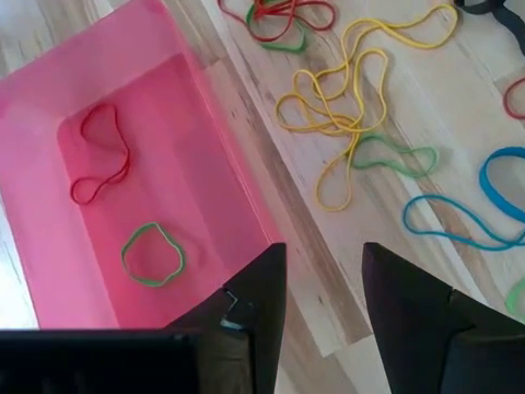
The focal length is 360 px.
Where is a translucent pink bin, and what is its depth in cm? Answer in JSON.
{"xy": [125, 66], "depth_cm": 34.0}
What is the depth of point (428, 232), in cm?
28.2
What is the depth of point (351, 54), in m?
0.32
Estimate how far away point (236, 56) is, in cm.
33.8
